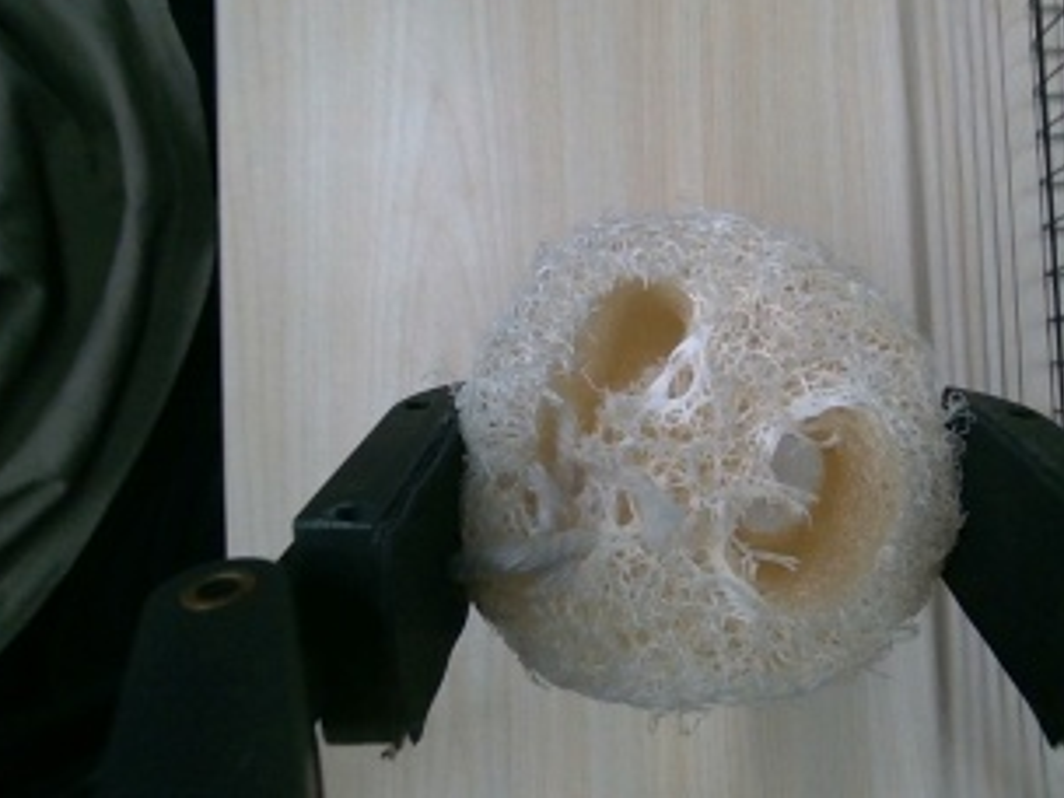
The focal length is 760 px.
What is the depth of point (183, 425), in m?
0.309
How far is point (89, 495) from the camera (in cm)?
29.4
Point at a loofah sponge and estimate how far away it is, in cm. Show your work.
Position in the image: (712, 516)
Endpoints: (705, 214), (715, 701)
Size in pixels = √((715 - 705)² + (701 - 214)²) = 487 px
True size ≈ 4.8 cm
Depth = focal length · true size / size in pixels = 760 · 4.8 / 487 = 7.5 cm
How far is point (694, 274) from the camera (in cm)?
7.5
